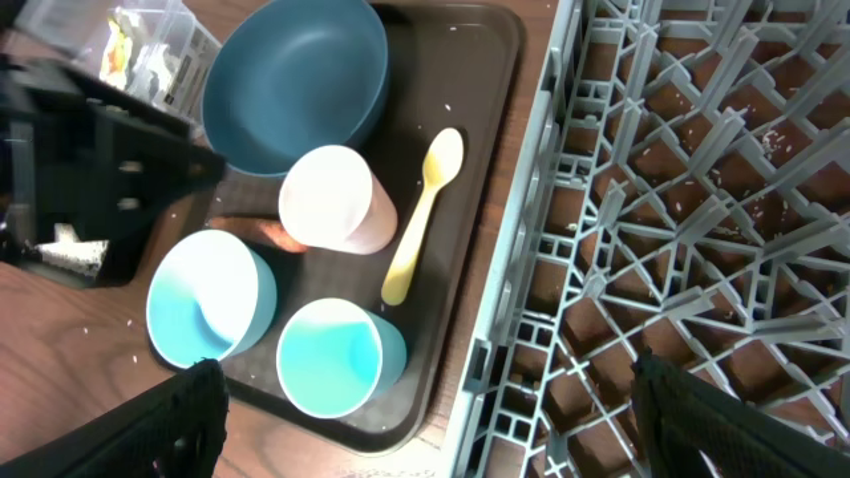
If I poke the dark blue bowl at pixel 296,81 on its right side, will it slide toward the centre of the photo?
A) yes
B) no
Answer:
B
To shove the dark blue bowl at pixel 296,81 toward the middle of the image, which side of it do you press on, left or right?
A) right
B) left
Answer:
B
